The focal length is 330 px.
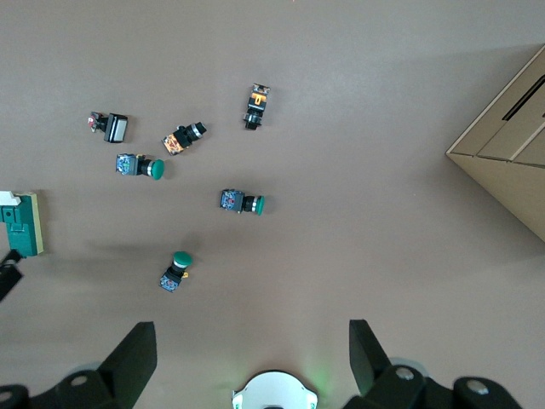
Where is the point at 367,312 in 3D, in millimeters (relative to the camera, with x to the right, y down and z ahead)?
(195, 224, 691)

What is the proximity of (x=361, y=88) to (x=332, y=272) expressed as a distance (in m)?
0.358

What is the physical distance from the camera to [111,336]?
0.713 meters

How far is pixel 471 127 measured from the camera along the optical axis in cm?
59.3

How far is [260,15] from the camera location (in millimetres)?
562

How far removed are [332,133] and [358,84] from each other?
9.5 centimetres

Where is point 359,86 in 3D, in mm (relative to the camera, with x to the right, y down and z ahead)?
(152, -213, 586)

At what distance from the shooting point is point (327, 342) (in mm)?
710

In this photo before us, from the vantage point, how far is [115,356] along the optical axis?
11.8cm

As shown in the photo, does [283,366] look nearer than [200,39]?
No

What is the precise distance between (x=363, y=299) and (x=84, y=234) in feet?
1.912

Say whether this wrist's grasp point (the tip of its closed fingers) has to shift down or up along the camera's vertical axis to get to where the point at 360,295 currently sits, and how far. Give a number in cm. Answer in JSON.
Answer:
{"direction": "down", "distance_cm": 12.6}

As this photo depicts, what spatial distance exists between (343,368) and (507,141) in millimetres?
550

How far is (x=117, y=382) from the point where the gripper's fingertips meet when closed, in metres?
0.066

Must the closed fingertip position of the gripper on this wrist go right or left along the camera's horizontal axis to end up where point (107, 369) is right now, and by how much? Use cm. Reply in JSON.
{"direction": "left", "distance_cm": 4.7}

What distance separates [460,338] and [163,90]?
78.6cm

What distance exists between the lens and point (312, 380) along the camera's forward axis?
732 millimetres

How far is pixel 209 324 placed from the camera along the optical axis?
702 millimetres

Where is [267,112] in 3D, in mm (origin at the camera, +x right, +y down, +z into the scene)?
(-12, -170, 599)

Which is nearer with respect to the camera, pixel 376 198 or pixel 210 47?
pixel 210 47

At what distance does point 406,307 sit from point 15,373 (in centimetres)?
87.8

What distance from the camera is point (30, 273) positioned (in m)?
0.679

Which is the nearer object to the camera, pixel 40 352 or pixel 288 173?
pixel 288 173

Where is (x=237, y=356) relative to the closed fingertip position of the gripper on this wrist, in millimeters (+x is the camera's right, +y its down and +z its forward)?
(-71, 271, 557)

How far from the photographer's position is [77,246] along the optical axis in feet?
2.177
